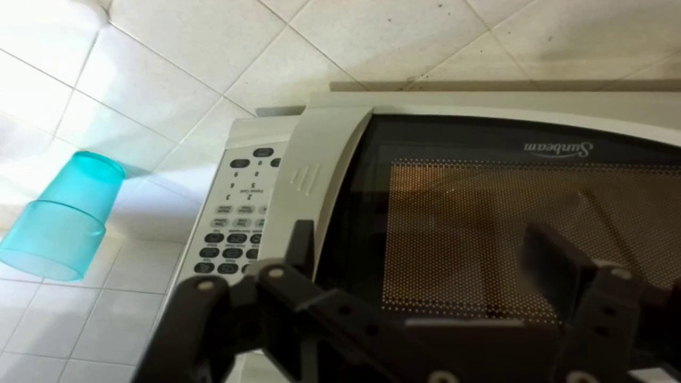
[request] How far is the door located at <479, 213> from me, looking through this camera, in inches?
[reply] That's 10.8 in.
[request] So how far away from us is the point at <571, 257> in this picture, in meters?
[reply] I'd say 0.127 m.
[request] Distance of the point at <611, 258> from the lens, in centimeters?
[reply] Maybe 24.4 cm.
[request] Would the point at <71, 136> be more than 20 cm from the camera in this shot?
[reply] yes
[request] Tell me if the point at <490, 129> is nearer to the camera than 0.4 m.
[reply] yes
